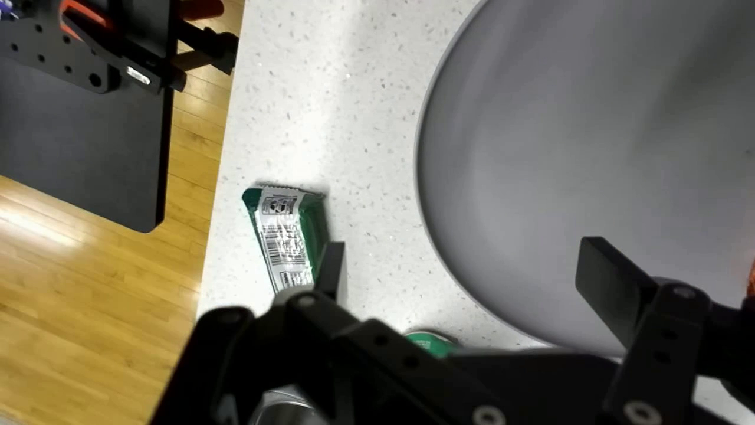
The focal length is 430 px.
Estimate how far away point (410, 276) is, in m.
0.31
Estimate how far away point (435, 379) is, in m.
0.08
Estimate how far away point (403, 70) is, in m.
0.25
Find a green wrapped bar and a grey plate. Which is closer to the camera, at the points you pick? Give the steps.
Green wrapped bar: pixel (282, 236), depth ≈ 29.4 cm
Grey plate: pixel (530, 147), depth ≈ 25.1 cm
Depths: 25.1 < 29.4
Closer to the camera: grey plate
